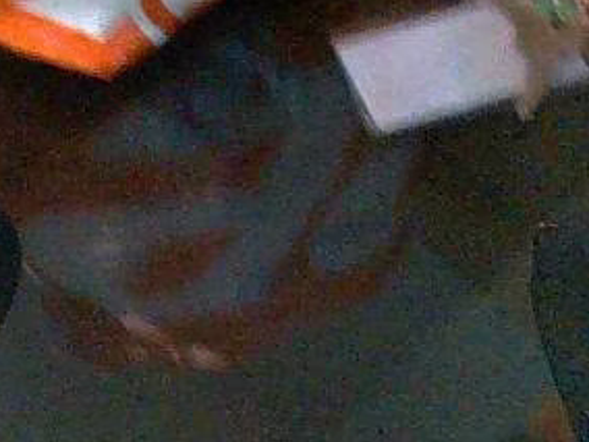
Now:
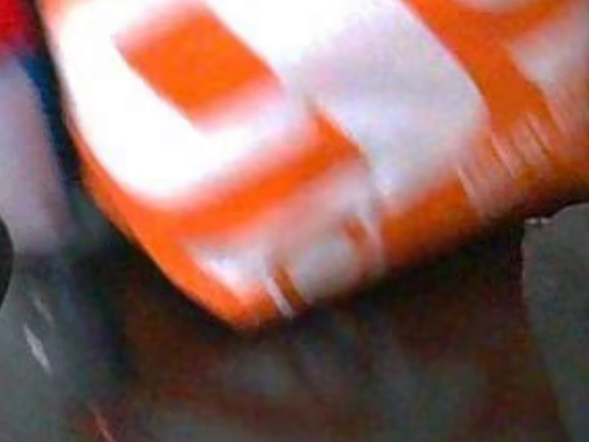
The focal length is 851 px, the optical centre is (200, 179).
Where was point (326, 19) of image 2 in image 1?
out of view
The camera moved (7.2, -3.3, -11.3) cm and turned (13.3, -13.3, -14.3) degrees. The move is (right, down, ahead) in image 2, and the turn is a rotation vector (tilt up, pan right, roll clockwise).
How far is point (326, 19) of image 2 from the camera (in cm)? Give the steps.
Same point in image 1: out of view, so can't triangulate
Depth by eye: about 41.8 cm
